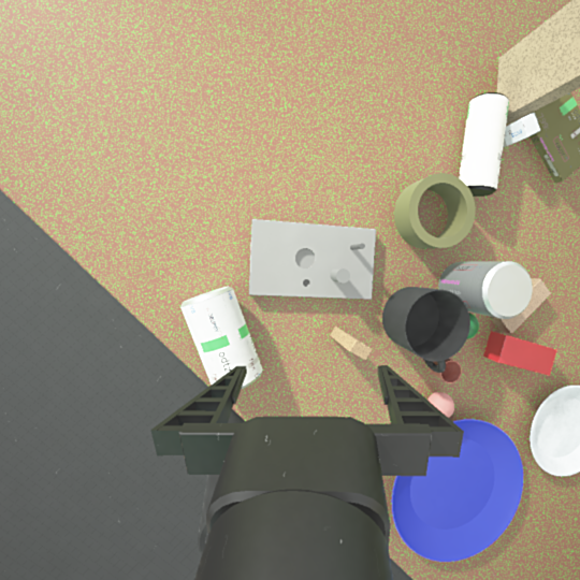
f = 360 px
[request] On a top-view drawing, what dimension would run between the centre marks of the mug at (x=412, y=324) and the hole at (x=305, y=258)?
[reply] about 18.9 cm
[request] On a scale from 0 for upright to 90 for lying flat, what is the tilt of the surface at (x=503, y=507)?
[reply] about 64°
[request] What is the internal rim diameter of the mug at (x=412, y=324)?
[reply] about 9.3 cm
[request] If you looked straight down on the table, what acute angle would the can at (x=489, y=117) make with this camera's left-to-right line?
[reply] about 83°
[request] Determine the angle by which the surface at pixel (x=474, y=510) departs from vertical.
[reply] about 89°
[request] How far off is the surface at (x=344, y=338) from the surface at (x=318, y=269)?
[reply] about 10.2 cm
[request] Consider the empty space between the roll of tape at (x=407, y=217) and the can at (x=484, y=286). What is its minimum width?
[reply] about 3.5 cm
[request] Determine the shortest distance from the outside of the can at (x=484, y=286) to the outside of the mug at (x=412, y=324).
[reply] about 0.9 cm
